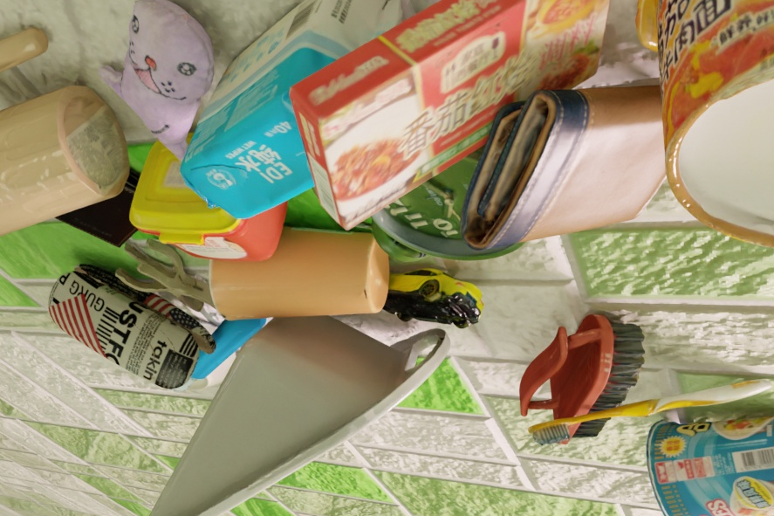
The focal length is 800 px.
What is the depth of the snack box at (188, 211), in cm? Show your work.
Edge pixels: (137, 183), (276, 248)
Actual size across the line of sight: about 10.7 cm
Size in pixels = sqrt((276 - 137)^2 + (248 - 183)^2) = 153 px
Distance from the camera = focal length * actual size / size in pixels = 800 * 10.7 / 153 = 55.9 cm
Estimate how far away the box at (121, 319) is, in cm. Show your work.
Edge pixels: (55, 281), (197, 363)
Actual size across the line of sight: about 15.9 cm
Size in pixels = sqrt((197 - 55)^2 + (363 - 281)^2) = 164 px
Distance from the camera = focal length * actual size / size in pixels = 800 * 15.9 / 164 = 77.6 cm
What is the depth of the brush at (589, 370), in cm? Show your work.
Edge pixels: (632, 324), (538, 442)
Actual size across the line of sight: about 11.8 cm
Size in pixels = sqrt((632 - 538)^2 + (442 - 324)^2) = 151 px
Distance from the camera = focal length * actual size / size in pixels = 800 * 11.8 / 151 = 62.5 cm
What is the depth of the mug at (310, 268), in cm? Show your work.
Edge pixels: (209, 276), (390, 269)
Actual size across the line of sight: about 13.8 cm
Size in pixels = sqrt((390 - 209)^2 + (276 - 269)^2) = 181 px
Distance from the camera = focal length * actual size / size in pixels = 800 * 13.8 / 181 = 61.0 cm
